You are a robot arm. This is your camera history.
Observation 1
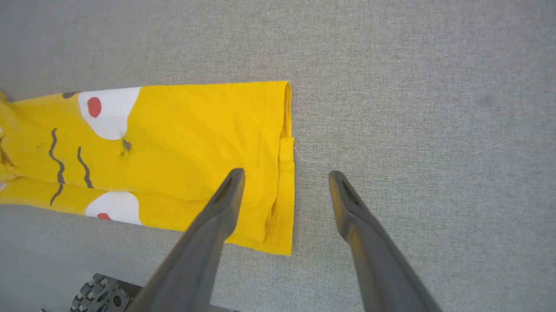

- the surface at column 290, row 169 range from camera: 16.2 cm.
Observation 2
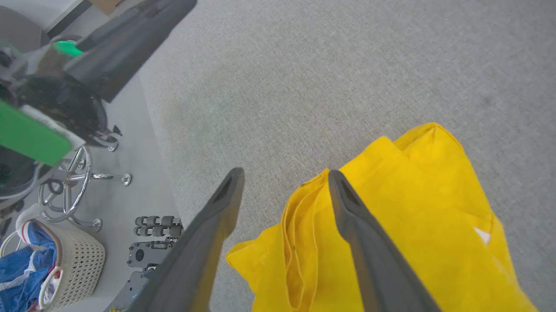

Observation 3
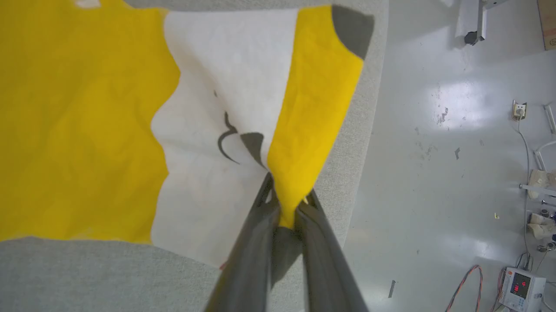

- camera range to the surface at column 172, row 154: 13.4 cm.
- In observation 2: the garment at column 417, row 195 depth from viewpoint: 13.2 cm.
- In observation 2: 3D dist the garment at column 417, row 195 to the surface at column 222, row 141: 17.2 cm.
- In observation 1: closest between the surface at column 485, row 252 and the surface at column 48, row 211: The surface at column 485, row 252.
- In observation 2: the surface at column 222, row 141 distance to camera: 21.8 cm.
